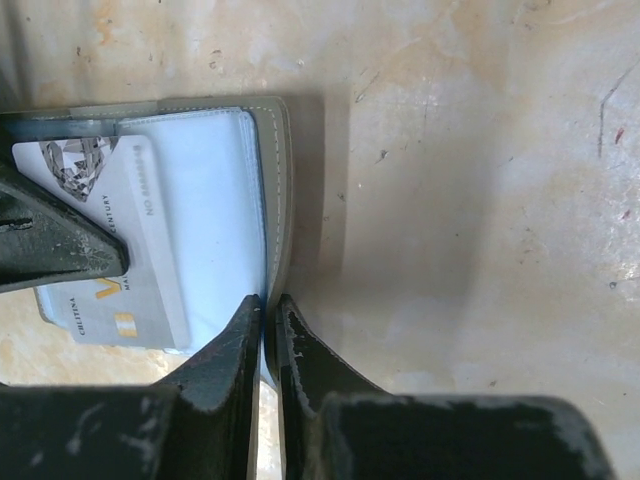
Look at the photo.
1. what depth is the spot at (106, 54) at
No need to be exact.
Around 6 inches
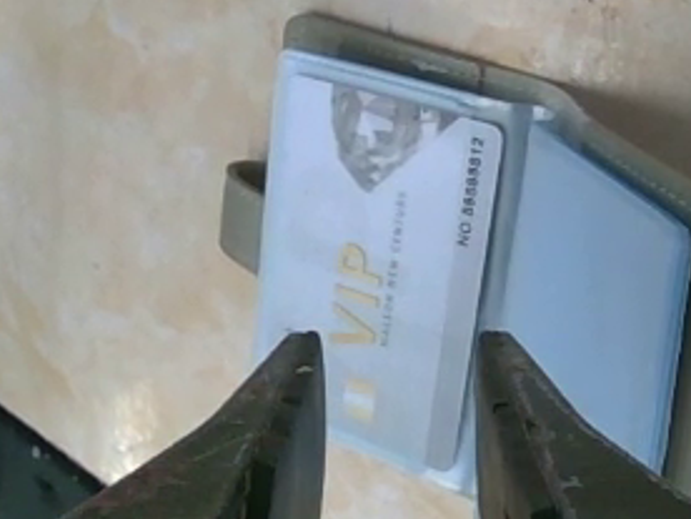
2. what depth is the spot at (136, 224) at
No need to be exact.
Around 13 inches
